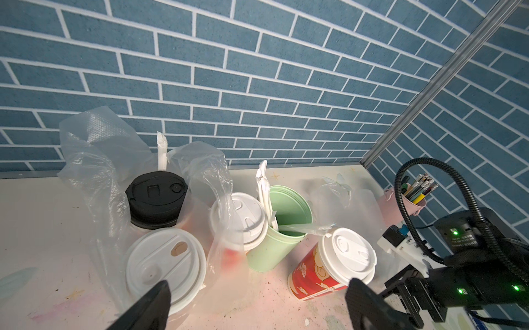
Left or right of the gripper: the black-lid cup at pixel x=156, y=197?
left
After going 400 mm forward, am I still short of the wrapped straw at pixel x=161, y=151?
nope
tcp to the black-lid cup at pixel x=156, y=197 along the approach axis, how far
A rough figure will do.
146 mm
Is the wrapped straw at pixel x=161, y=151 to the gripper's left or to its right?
left
